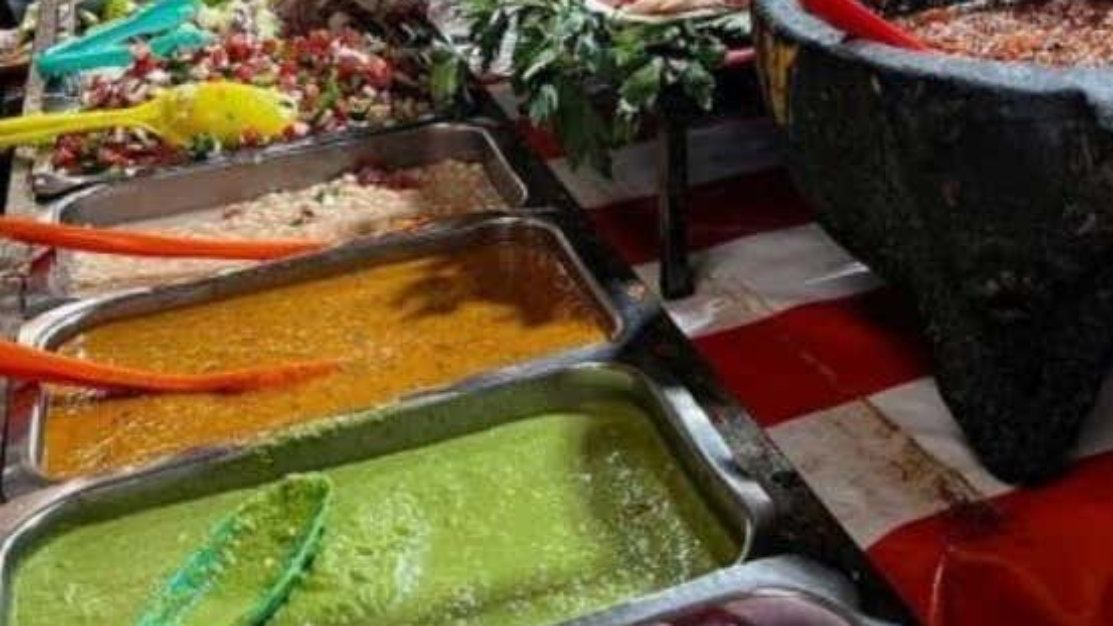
more distant of the metal serving pan at (x=258, y=184) / the green plastic ladle at (x=125, y=29) ... The green plastic ladle.
